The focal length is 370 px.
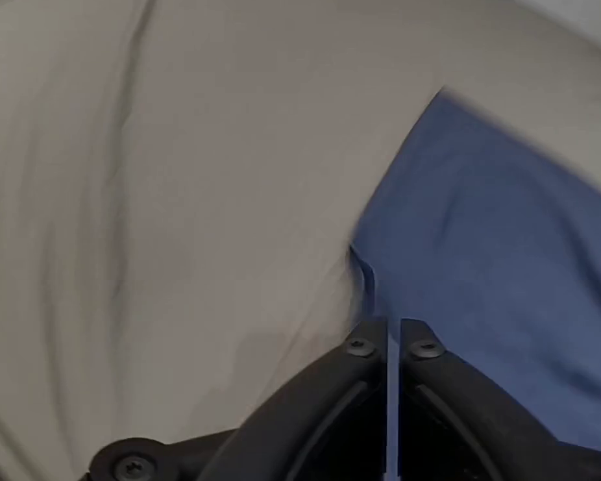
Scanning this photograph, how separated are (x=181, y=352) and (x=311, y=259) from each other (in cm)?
12.6

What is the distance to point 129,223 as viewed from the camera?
0.991ft

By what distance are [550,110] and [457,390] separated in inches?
24.55

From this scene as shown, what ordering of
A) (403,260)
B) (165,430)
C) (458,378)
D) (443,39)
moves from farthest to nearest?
(443,39) → (403,260) → (165,430) → (458,378)

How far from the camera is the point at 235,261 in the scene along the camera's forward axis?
0.298 meters

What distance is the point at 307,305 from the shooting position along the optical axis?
0.285 m

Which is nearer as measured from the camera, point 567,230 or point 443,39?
point 567,230

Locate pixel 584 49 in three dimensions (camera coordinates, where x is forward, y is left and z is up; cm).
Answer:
(75.3, -82.7, 54.8)

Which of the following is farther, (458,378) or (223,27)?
(223,27)

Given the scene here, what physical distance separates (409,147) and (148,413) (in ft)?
1.179

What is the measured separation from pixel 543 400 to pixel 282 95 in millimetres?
412

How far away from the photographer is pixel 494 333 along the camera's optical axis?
10.90 inches

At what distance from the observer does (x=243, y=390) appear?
24.7 centimetres

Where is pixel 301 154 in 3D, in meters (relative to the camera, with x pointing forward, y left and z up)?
(0.367, 0.000, 0.085)

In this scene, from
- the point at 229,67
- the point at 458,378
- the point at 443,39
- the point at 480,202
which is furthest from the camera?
the point at 443,39

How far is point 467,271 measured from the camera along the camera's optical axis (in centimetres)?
31.4

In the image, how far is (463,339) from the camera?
271 mm

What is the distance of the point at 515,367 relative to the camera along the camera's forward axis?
0.260 meters

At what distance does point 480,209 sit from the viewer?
35.4cm

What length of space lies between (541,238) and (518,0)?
3.527ft

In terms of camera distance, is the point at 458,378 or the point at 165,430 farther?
the point at 165,430

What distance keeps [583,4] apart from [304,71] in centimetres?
111.7

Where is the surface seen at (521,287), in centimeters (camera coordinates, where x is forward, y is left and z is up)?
(30.7, -20.3, -5.3)
